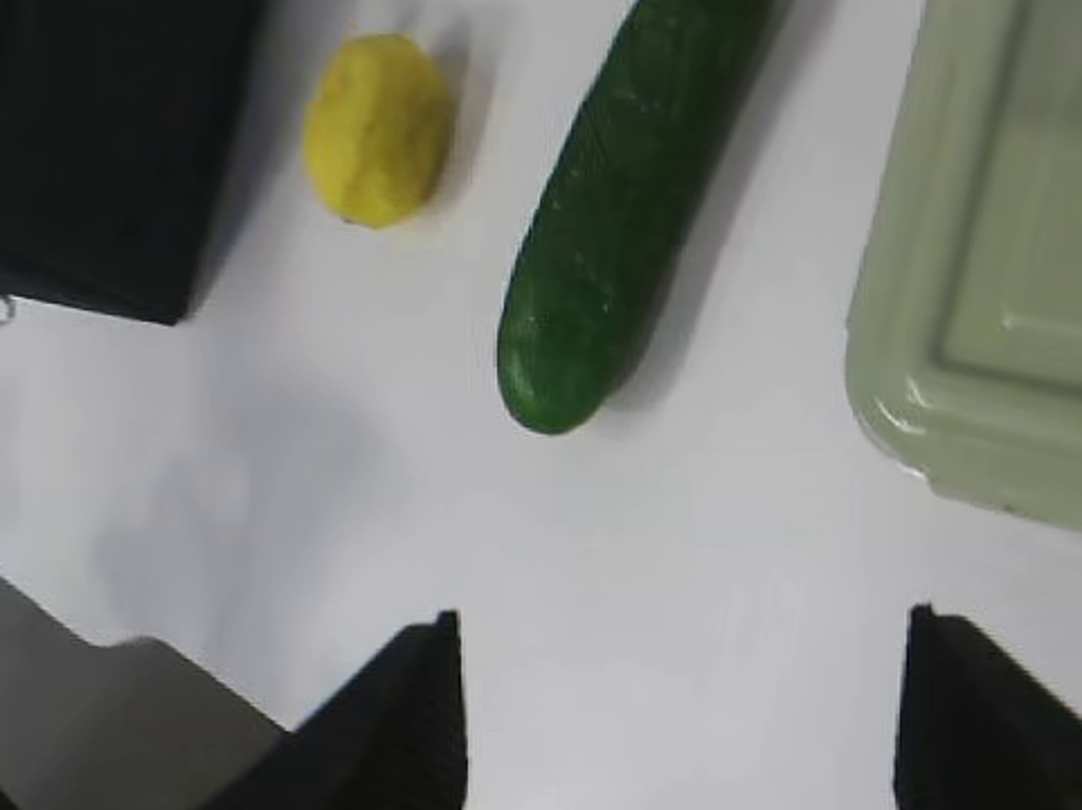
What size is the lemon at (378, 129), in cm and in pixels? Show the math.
True size ≈ 6.9 cm
Opposite edges: (347, 219), (410, 41)
Size in pixels = √((410 - 347)² + (219 - 41)²) = 189 px
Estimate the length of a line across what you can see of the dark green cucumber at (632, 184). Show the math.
True size ≈ 4.5 cm
Opposite edges: (561, 157), (695, 209)
Size in pixels = √((695 - 561)² + (209 - 157)²) = 144 px
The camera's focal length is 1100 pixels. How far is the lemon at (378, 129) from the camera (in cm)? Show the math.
Distance = focal length · true size / size in pixels = 1100 · 6.9 / 189 = 40.2 cm
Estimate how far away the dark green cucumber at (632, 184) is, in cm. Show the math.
Distance = focal length · true size / size in pixels = 1100 · 4.5 / 144 = 34.4 cm
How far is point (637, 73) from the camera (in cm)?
32.8
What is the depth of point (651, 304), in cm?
36.6
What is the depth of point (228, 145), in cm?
49.8
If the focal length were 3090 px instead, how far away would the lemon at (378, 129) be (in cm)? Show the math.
Distance = focal length · true size / size in pixels = 3090 · 6.9 / 189 = 112.8 cm
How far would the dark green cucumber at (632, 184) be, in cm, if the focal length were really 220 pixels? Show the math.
Distance = focal length · true size / size in pixels = 220 · 4.5 / 144 = 6.9 cm
